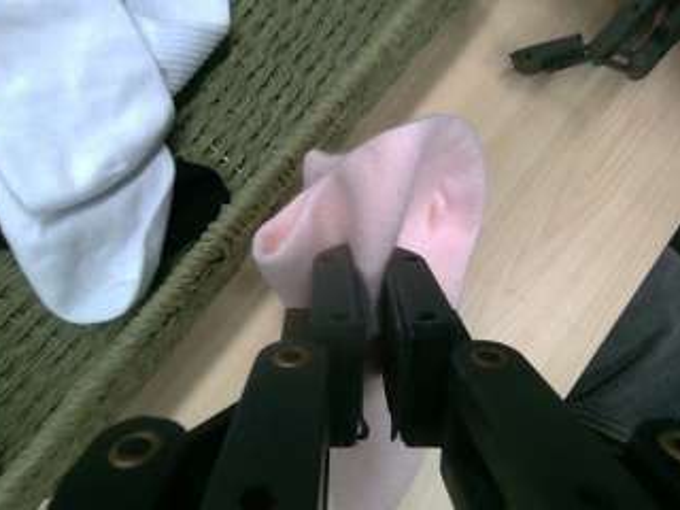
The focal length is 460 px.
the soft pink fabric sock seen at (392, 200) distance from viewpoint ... 10 cm
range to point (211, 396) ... 24 cm
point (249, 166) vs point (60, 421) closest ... Point (60, 421)
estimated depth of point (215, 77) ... 25 cm
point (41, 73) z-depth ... 19 cm
